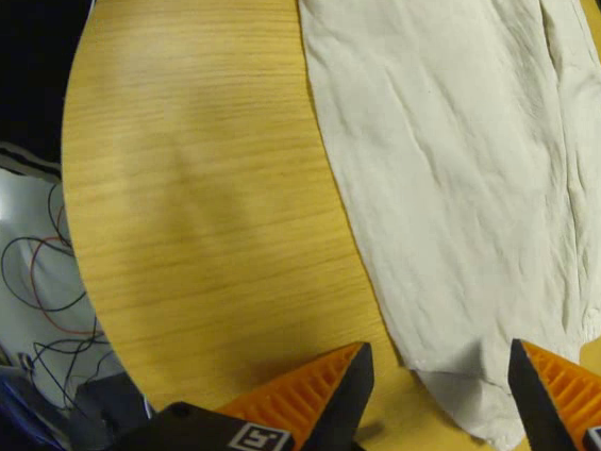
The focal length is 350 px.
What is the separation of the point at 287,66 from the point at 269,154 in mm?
45

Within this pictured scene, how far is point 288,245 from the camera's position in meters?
0.138

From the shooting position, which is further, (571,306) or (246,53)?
(571,306)

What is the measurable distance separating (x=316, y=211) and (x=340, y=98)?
0.189 ft

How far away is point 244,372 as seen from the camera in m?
0.130

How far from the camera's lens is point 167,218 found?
0.121 m

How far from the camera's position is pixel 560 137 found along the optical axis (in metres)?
0.184

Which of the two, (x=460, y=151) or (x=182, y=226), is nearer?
(x=182, y=226)

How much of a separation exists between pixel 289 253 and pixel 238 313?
0.113ft

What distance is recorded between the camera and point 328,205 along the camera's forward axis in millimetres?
144

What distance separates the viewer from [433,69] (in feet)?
0.507

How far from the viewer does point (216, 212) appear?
0.418 feet

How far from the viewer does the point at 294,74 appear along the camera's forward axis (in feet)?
0.446

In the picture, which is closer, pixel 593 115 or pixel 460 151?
pixel 460 151

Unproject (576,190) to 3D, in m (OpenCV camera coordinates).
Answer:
(0.206, -0.029, 0.195)

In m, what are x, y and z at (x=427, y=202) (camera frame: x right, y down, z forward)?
(0.062, -0.013, 0.158)

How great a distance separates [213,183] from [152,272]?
44 mm
